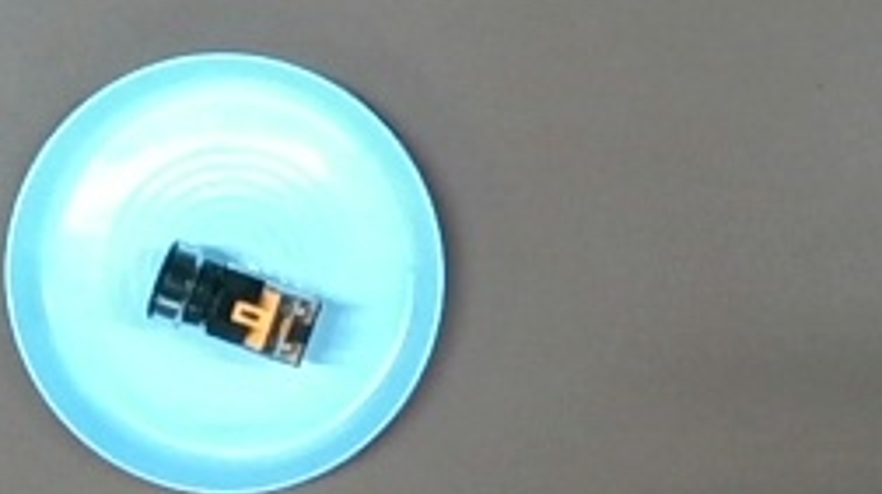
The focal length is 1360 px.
In reality, the light blue plate located at <243, 159> is 0.184 m wide.
Looking through the camera, the light blue plate located at <243, 159> is about 0.577 m away.
